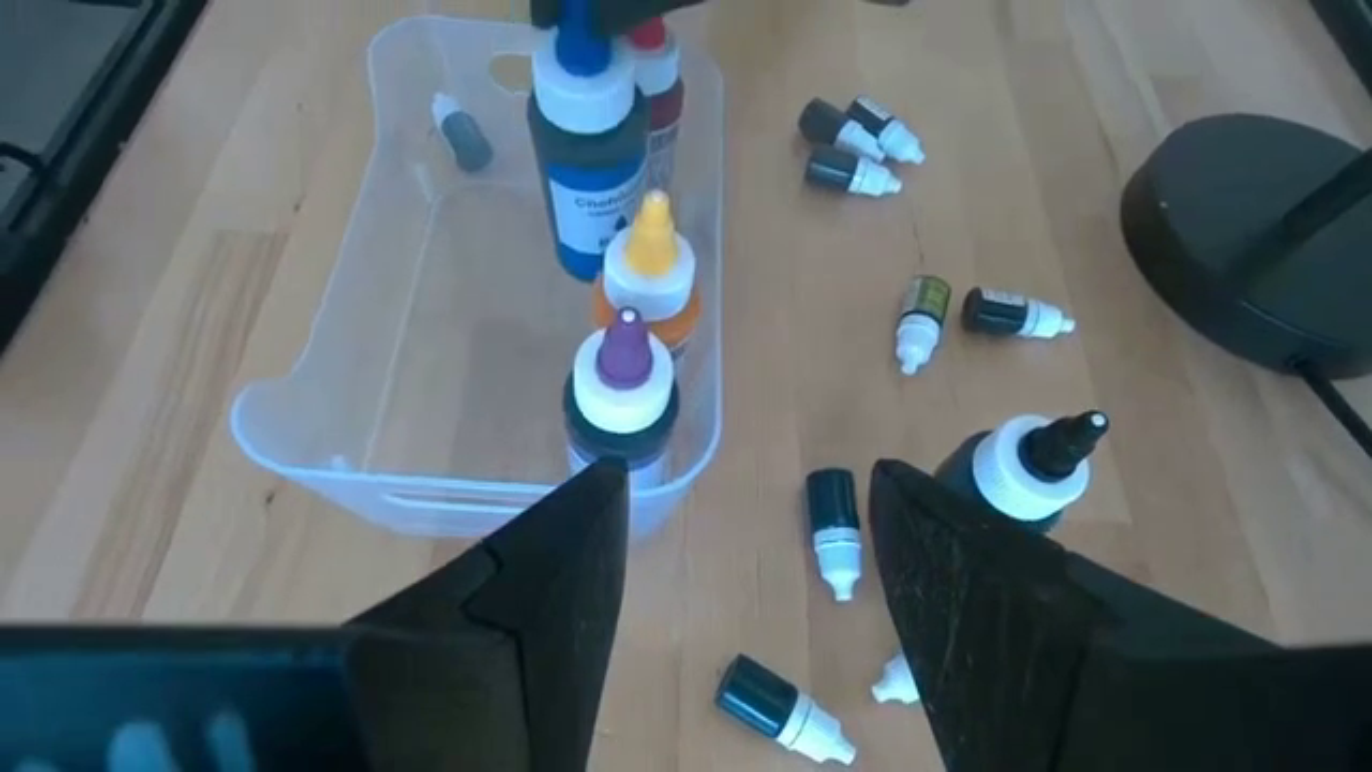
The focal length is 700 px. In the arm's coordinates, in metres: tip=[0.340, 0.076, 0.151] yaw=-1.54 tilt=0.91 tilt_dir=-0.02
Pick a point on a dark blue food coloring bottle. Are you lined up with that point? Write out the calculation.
Dark blue food coloring bottle: pixel (590, 183)
Spot straight below the gripper: (682, 677)
Gap right in the picture ≈ -0.036 m
Gap up in the picture ≈ 0.126 m
Picture right, in the arm's axes = (cos(yaw), sin(yaw)) = (cos(-1.54), sin(-1.54)) = (0.031, -1.000)
Picture up, in the arm's axes = (-sin(yaw), cos(yaw)) = (1.000, 0.031)
Move = gap right × picture right + gap up × picture up = -0.036 × (0.031, -1.000) + 0.126 × (1.000, 0.031) = (0.125, 0.040) m
Target = tip + move = (0.340, 0.076) + (0.125, 0.040) = (0.465, 0.116) m
Distance to move = √(0.125² + 0.040²) = 0.131 m
Lined up (within 0.02 m)? 0.131 ≥ 0.02, so no
